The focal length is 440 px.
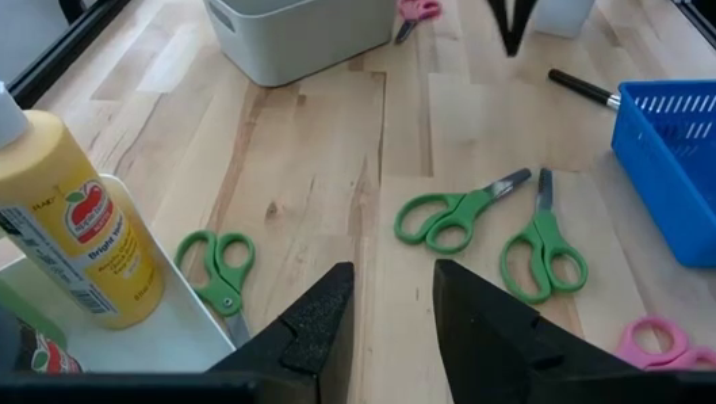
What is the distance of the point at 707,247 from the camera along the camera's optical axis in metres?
0.276

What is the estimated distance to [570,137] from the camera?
0.393 meters

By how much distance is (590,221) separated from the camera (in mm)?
329

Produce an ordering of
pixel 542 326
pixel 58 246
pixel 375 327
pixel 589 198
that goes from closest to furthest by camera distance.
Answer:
1. pixel 542 326
2. pixel 58 246
3. pixel 375 327
4. pixel 589 198

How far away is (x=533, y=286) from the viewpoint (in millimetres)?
295

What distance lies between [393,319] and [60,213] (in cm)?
19.3

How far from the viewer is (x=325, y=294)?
8.5 centimetres

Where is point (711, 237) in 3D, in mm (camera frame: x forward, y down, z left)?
(269, 22, -218)

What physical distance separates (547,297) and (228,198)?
0.809ft

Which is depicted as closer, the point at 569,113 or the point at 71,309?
the point at 71,309

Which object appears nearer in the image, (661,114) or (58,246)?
(58,246)

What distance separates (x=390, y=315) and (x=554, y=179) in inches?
7.21

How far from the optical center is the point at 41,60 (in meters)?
0.469

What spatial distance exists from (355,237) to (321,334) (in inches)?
10.08

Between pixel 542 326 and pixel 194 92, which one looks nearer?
pixel 542 326

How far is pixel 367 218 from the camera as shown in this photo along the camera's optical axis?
0.336 metres

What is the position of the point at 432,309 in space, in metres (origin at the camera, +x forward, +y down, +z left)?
(0.285, 0.070, -0.048)

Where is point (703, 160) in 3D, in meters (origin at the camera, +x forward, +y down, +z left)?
(0.368, -0.035, -0.291)

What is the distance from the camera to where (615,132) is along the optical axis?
365 millimetres

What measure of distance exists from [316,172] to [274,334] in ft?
1.005

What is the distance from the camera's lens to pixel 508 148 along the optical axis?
1.260ft

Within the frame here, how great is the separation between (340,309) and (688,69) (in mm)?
540

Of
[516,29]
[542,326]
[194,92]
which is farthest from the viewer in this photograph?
[194,92]
